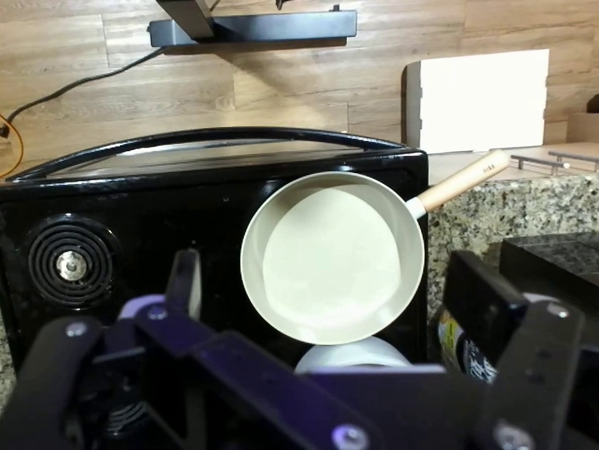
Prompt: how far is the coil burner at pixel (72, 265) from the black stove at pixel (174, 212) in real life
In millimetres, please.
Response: ~201 millimetres.

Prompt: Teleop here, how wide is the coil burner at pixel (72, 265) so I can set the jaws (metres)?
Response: ~0.143 metres.

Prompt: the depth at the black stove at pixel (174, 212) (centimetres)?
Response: ~76.8 centimetres.

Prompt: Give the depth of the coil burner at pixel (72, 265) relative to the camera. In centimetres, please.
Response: ~78.5 centimetres.

